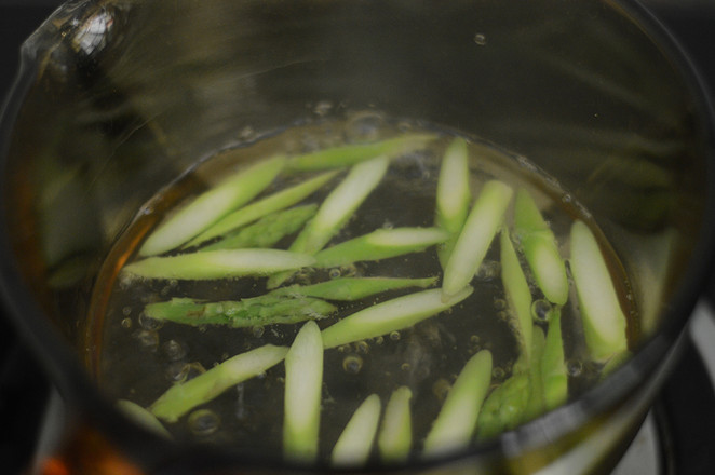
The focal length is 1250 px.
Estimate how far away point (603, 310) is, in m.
0.330
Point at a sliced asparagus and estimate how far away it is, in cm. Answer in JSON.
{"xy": [219, 265], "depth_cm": 34.4}
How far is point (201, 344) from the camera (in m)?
0.327
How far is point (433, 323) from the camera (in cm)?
32.9
